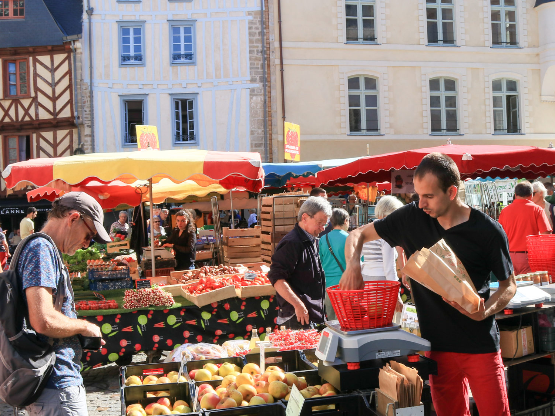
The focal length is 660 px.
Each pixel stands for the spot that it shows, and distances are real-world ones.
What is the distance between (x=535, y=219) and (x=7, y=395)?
6.74 meters

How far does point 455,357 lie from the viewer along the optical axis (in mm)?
3259

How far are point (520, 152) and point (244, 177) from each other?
371 cm

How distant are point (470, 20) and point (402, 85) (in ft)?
11.5

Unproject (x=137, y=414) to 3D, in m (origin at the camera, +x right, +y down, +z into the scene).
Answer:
(-0.70, 1.04, 3.32)

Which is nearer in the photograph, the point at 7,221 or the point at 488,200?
the point at 488,200

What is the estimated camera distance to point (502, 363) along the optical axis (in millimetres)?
3534

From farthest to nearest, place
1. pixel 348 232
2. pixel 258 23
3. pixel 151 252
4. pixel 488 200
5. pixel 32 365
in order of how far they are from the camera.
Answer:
1. pixel 258 23
2. pixel 488 200
3. pixel 151 252
4. pixel 348 232
5. pixel 32 365

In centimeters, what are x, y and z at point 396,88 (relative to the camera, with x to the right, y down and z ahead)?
(421, -421, 2347)

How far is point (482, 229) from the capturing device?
323cm

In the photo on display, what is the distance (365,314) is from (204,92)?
826 inches

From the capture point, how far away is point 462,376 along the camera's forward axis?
10.8 feet

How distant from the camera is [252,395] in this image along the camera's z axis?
137 inches

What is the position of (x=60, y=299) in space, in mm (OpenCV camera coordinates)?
(-1031, 436, 3182)

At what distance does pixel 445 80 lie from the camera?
24012 millimetres

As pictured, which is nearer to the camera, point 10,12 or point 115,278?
point 115,278

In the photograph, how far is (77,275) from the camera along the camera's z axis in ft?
29.5

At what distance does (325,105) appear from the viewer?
75.7 feet

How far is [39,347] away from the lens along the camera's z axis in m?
3.02

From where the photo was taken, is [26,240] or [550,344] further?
[550,344]

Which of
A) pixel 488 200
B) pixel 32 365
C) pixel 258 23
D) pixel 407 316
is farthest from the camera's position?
pixel 258 23

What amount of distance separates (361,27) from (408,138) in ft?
13.7

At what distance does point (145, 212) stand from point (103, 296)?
6797mm
